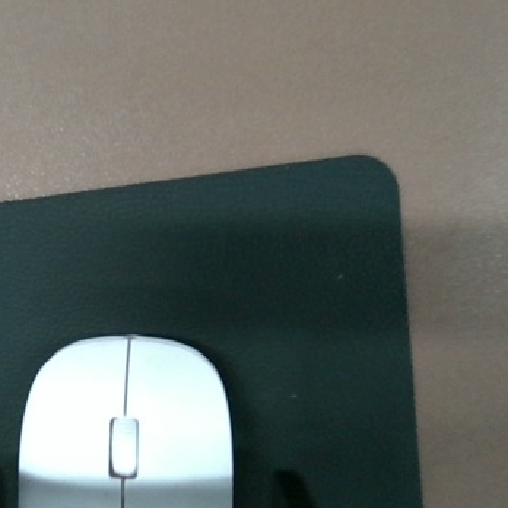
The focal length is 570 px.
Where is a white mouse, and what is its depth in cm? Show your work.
Position in the image: (127, 441)
Opposite edges: (19, 489), (231, 489)
Size in the image = 231 - 19 = 212 px
Real size ~ 5.5 cm
Depth = focal length * real size / size in the image = 570 * 5.5 / 212 = 14.8 cm
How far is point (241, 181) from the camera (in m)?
0.158
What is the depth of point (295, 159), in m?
0.157
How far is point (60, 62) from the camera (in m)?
0.156
